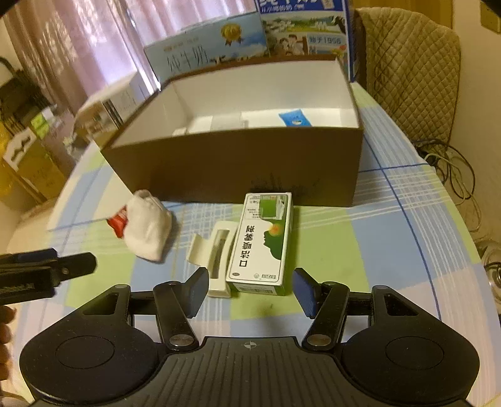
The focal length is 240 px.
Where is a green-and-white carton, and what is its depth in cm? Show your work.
Location: (263, 244)
Endpoints: (235, 239), (287, 244)
Size in the image = sqrt((287 - 235)^2 + (244 - 239)^2) = 52 px
Actual size: about 5.5 cm
Distance from the camera = focal length * actual size / size in the image = 240 * 5.5 / 52 = 25.4 cm
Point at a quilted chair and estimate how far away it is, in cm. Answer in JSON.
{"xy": [407, 63], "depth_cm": 44.8}
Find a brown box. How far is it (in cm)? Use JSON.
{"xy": [238, 169], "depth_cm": 25.9}
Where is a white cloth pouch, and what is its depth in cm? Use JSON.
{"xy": [147, 225], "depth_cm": 28.3}
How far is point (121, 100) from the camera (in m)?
0.47
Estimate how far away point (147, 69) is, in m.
1.16
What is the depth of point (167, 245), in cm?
30.2
